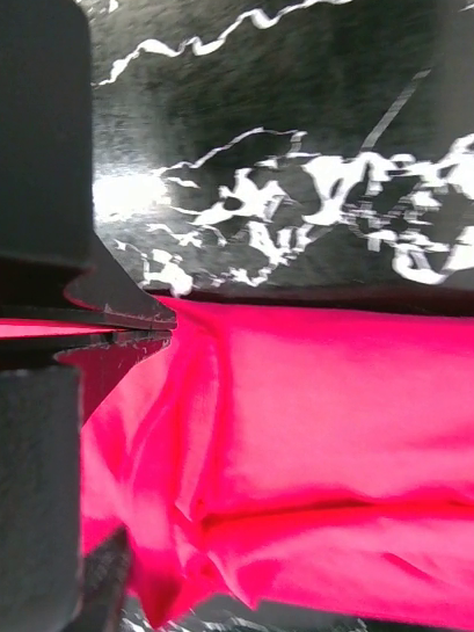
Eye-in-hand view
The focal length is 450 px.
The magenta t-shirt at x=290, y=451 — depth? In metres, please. about 0.224m
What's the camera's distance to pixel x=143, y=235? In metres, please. about 0.207m
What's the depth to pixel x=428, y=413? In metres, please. about 0.200m
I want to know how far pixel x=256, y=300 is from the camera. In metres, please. about 0.214m
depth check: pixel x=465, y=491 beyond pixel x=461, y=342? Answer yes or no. yes
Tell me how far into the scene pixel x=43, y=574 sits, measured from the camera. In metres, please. about 0.031m
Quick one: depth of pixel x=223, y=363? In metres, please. about 0.209m
